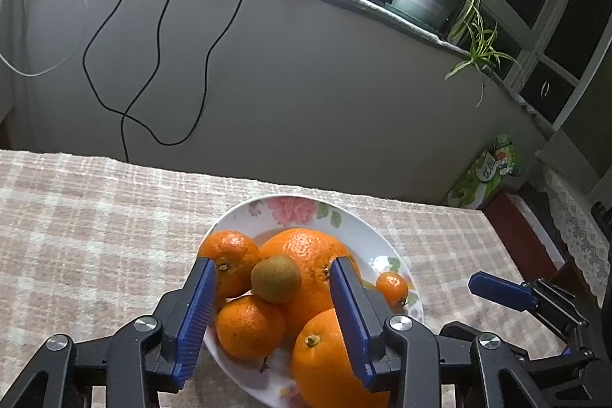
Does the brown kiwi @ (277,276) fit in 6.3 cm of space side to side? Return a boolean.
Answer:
true
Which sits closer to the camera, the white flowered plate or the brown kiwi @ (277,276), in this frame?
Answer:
brown kiwi
